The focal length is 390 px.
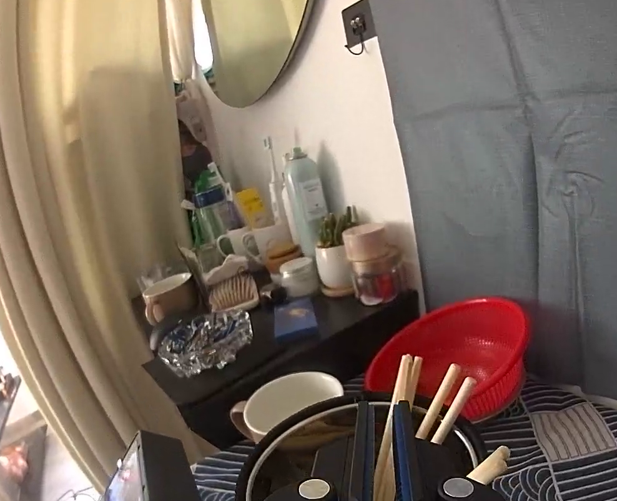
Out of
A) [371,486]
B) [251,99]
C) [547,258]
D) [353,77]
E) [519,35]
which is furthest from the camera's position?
[251,99]

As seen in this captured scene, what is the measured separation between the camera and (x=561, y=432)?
27.4 cm

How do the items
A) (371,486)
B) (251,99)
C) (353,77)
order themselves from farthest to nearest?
(251,99) > (353,77) > (371,486)

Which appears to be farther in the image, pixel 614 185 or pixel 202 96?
pixel 202 96

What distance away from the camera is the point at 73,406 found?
756 mm

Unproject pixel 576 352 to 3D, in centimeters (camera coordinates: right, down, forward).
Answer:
(27.2, 9.6, 31.5)

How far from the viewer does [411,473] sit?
76mm

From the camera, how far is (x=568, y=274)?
307 millimetres

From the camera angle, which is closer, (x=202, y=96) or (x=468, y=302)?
(x=468, y=302)

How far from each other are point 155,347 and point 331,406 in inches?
17.37

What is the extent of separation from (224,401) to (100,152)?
0.75m

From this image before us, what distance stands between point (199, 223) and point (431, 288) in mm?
563

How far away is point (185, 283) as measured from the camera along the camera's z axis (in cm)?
63.0

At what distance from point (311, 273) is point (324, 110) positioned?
255mm

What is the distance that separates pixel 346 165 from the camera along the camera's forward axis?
1.883ft

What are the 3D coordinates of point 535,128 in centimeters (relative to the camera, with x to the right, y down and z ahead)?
(20.1, -12.2, 29.9)

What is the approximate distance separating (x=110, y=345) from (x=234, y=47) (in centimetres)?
73.9

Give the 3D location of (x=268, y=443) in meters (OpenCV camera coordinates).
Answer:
(-0.021, 0.089, 0.164)

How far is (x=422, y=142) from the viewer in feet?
1.41

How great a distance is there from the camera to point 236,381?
15.96 inches

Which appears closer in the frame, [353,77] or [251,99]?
[353,77]

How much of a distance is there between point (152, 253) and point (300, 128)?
510mm

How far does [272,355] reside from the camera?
17.29 inches
